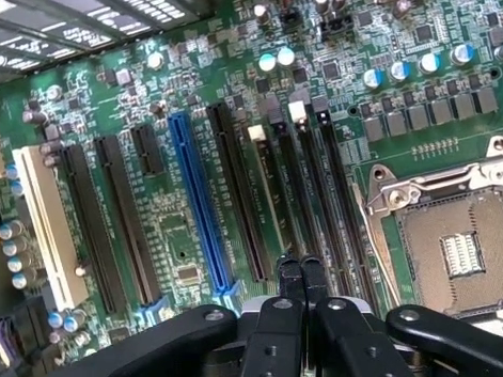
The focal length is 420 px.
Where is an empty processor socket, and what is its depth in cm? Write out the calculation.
Location: (466, 249)
Opposite edges: (449, 197), (474, 313)
Size in the image = √((474 - 449)² + (313 - 197)²) = 119 px
True size ≈ 5.8 cm
Depth = focal length · true size / size in the image = 420 · 5.8 / 119 = 20.5 cm
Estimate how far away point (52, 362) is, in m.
0.227
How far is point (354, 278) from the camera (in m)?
0.206
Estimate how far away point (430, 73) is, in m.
0.195
